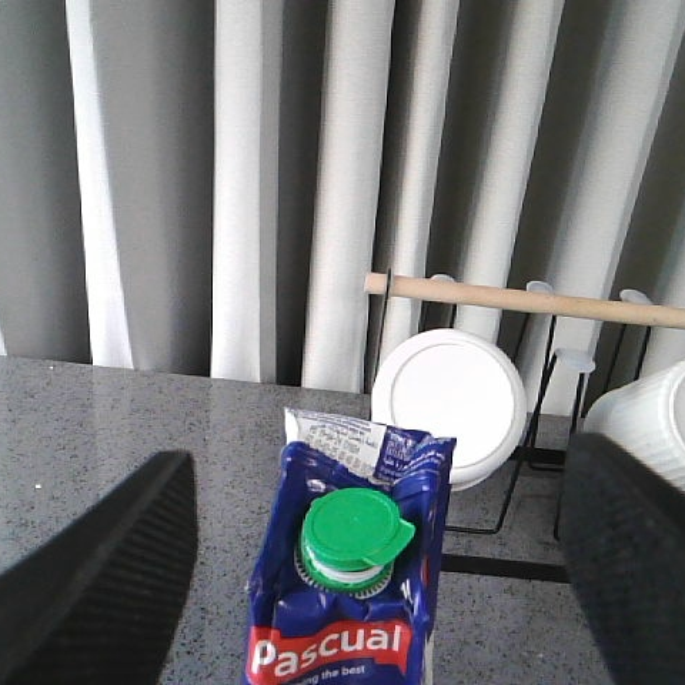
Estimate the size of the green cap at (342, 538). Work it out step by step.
True size ~ 3.4 cm
Edges: (301, 538), (410, 538)
Size in the image = 410 - 301 = 109 px
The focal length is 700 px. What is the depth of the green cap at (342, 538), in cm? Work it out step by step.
Depth = focal length * true size / size in the image = 700 * 3.4 / 109 = 21.8 cm
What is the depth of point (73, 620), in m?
0.070
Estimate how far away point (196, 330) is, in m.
0.657
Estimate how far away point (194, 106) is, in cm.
56.7
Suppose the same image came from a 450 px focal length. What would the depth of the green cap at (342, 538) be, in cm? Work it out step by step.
Depth = focal length * true size / size in the image = 450 * 3.4 / 109 = 14.0 cm
